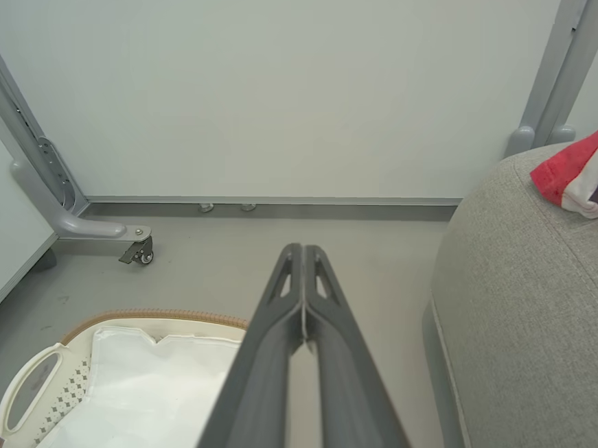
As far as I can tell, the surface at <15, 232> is 60.9 cm from the camera.
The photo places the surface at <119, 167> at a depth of 73.9 cm.
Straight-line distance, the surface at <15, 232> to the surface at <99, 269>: 17.5 cm.
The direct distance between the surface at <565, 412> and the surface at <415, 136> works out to 50.1 cm.
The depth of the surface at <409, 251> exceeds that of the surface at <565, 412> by 48.8 cm.
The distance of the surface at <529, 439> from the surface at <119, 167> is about 80.9 cm.
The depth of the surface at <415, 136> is 62.3 cm.
